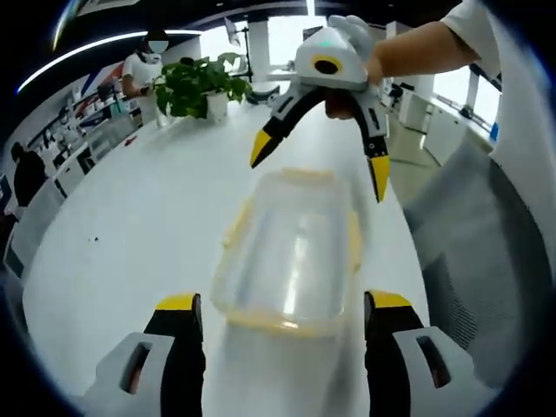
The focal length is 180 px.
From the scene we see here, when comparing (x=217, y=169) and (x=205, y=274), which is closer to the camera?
(x=205, y=274)

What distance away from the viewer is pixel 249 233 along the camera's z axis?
251 millimetres

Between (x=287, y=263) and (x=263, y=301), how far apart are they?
5.5 centimetres

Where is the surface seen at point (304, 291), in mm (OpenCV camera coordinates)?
(24, 92, 192)

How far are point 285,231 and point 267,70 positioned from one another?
5.252 m

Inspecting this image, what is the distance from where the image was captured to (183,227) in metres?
0.262

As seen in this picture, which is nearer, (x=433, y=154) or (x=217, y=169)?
(x=217, y=169)

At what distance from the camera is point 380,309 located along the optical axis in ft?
0.251

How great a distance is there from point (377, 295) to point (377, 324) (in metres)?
0.030

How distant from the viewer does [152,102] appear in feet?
2.972

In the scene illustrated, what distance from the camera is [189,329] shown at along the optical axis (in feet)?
0.217

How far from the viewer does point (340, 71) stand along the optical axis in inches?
5.54

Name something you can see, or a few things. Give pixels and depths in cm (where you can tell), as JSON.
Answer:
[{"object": "clear plastic food container", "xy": [291, 252]}, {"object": "potted plant", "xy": [195, 88], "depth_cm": 46.0}, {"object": "grey mesh chair", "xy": [469, 261]}, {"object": "white table", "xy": [129, 226], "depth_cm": 26.4}]

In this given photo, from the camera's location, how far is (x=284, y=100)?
203mm

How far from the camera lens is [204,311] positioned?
17.3 cm

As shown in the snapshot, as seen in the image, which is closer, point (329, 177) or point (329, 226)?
point (329, 226)

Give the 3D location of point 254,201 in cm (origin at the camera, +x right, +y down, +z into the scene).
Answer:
(-4.5, -1.1, 29.5)

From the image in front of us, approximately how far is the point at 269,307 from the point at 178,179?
0.327 m
